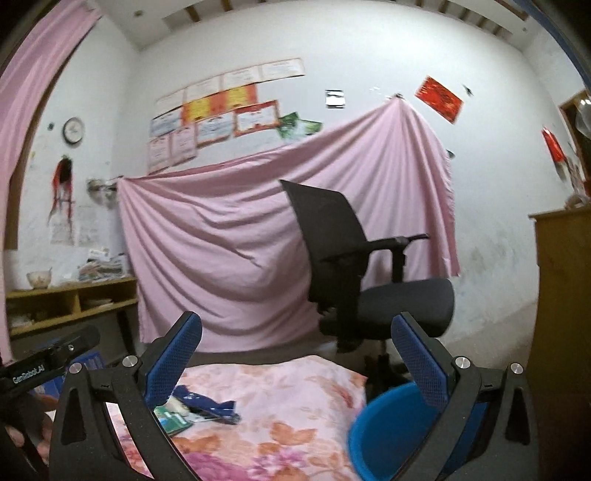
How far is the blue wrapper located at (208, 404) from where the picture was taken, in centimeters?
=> Roughly 25.3 cm.
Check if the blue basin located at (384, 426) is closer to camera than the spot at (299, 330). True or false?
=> true
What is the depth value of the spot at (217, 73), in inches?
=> Roughly 48.6 in.
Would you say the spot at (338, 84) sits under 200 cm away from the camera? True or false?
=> true
